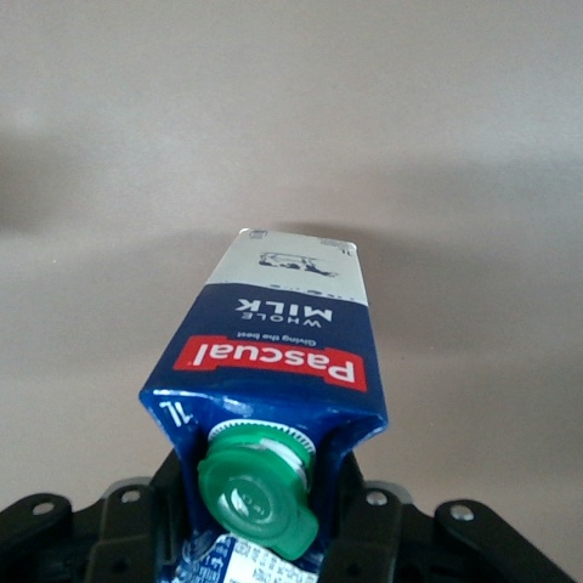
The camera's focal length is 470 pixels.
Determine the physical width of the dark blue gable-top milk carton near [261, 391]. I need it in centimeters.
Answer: Approximately 6.5 centimeters
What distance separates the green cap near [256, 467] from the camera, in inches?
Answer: Approximately 4.6 inches
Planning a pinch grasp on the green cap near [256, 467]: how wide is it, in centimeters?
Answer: Approximately 2.8 centimeters
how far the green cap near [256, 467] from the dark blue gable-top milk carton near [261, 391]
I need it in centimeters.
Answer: Approximately 1.9 centimeters
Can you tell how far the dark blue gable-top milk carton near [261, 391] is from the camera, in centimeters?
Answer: Approximately 12.4 centimeters
